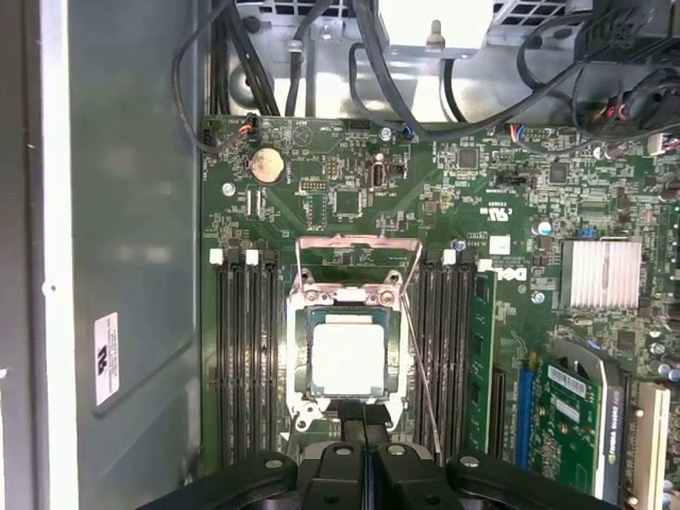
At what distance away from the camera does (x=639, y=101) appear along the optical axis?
0.266 m

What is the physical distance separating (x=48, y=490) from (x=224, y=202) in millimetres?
176

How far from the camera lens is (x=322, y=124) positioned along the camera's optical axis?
0.258 m

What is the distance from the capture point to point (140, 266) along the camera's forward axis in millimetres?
179

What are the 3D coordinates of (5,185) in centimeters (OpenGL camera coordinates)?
(-8.6, 1.9, -10.7)

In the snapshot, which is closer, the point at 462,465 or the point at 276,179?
the point at 462,465

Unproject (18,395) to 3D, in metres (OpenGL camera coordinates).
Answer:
(-0.085, -0.036, -0.110)

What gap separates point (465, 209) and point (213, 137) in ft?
0.534

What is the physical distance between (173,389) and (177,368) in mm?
11

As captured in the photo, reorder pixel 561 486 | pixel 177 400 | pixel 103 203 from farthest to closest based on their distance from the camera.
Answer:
pixel 177 400 → pixel 103 203 → pixel 561 486

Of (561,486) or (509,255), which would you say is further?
(509,255)

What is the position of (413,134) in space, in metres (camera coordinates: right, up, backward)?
(0.046, 0.078, -0.259)

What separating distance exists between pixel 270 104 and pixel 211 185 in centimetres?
6.4

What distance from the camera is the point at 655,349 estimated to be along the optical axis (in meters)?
0.274

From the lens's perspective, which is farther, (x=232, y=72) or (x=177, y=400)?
(x=232, y=72)

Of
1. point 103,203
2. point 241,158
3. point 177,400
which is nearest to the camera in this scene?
point 103,203

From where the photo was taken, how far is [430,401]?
27.0cm

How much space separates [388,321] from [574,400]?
109 mm

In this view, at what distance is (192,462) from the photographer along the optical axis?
10.33 inches

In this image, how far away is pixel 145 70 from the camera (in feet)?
0.573

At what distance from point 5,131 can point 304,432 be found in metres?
0.227

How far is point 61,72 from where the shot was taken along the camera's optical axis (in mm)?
107

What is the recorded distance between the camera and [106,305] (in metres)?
0.150
